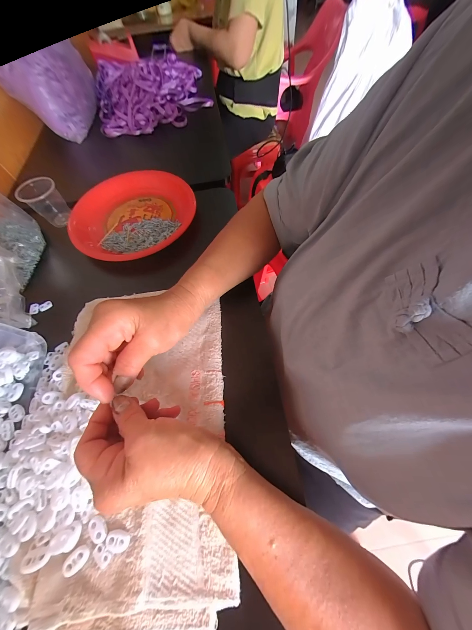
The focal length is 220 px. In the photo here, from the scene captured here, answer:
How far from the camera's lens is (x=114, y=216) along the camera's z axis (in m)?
0.417

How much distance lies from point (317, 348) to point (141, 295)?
269 mm

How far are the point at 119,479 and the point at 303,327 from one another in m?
0.209

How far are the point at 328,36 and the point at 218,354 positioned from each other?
196.2 centimetres

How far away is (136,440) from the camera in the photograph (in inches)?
6.34

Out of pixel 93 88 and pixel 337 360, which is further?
pixel 93 88

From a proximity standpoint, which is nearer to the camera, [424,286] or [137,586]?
[424,286]

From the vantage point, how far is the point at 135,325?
18.6 cm

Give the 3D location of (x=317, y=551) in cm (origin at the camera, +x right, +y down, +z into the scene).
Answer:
(6.1, 17.7, 16.1)

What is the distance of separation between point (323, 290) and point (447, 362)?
0.349 ft

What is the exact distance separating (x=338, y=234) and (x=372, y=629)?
29.2 cm

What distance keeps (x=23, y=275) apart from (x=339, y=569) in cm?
54.1

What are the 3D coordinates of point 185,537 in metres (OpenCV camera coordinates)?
(-0.049, 0.217, 0.211)

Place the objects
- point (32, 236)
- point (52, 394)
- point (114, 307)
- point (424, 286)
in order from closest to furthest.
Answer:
point (424, 286)
point (114, 307)
point (52, 394)
point (32, 236)

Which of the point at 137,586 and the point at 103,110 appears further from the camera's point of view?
the point at 103,110

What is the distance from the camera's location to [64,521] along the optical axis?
212mm

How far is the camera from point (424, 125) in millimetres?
150

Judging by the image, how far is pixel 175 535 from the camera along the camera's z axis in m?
0.212

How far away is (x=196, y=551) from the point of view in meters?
0.206

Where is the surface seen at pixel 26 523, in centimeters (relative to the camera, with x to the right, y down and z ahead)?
(-20.5, 20.5, 21.2)

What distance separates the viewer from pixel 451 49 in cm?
13.5

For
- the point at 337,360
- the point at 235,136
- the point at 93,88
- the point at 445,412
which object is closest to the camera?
the point at 445,412

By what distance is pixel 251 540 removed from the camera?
0.514ft
